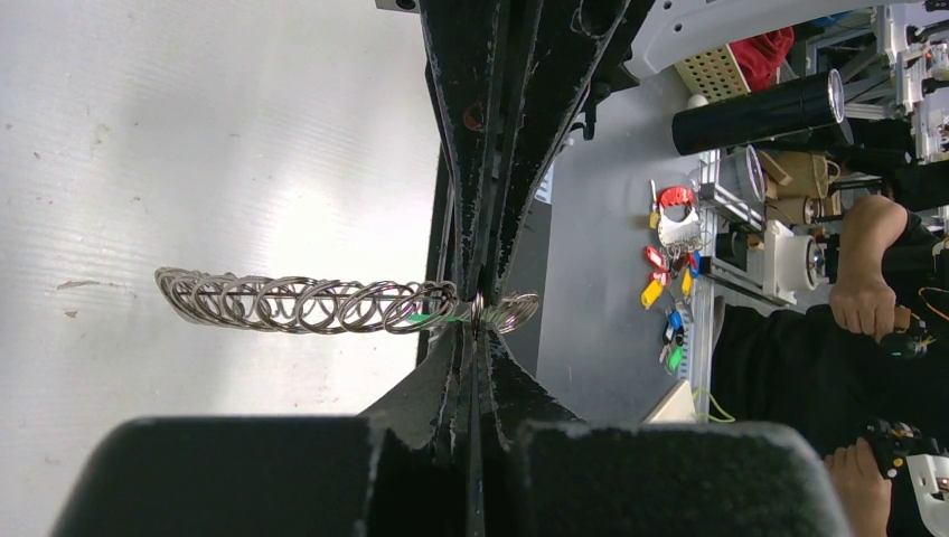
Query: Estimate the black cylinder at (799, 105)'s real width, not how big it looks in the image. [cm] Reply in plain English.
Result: To fit around the black cylinder at (799, 105), the fingers should spread 6.5 centimetres.
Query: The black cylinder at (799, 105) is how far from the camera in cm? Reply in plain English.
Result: The black cylinder at (799, 105) sits 61.9 centimetres from the camera.
